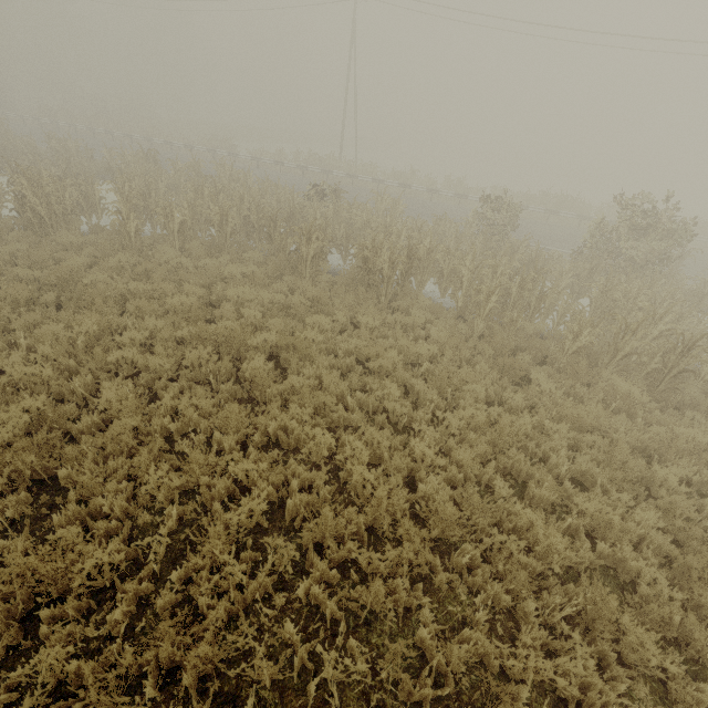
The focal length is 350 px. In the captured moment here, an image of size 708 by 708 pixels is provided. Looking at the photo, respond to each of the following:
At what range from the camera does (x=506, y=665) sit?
3.59 m

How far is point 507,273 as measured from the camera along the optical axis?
10.0 meters

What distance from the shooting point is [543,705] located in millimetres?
3502

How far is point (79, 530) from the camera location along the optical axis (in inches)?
158

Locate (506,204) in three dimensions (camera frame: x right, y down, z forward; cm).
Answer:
(625, -616, 1455)

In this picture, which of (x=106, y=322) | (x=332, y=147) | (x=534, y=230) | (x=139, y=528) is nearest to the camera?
(x=139, y=528)

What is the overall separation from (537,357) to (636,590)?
521 cm

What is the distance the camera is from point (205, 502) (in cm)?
465

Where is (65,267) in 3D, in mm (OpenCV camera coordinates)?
(-7028, -2118, 8633)

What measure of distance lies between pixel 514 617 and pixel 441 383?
3.89 metres

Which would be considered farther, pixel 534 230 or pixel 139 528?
pixel 534 230

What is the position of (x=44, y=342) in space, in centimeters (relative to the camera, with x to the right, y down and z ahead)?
(-586, -22, 671)

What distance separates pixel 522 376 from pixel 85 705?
8.63 metres

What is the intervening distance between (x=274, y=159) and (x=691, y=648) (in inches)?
1224

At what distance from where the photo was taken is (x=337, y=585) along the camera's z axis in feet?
13.7

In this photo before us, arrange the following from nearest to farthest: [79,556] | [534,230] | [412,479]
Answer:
[79,556] < [412,479] < [534,230]

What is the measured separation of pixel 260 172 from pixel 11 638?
27993mm

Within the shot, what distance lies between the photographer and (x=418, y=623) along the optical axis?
13.0 feet

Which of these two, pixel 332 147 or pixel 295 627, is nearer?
pixel 295 627

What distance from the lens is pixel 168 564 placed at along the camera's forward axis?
13.5 feet

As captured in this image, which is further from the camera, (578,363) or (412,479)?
(578,363)

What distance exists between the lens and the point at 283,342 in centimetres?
777
